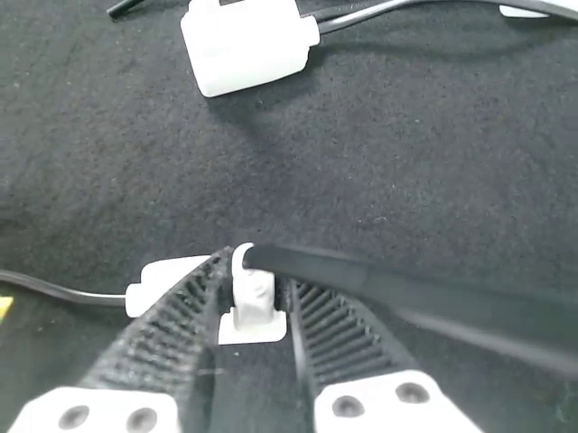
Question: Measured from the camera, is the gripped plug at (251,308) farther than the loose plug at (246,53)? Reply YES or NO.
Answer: NO

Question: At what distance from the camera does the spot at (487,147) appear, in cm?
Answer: 17.0cm

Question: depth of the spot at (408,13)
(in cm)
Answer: 19.0cm

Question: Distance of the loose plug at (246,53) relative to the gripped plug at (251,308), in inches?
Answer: 4.2in

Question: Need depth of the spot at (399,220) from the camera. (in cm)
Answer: 16.4cm

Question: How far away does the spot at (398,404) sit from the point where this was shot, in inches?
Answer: 2.9in

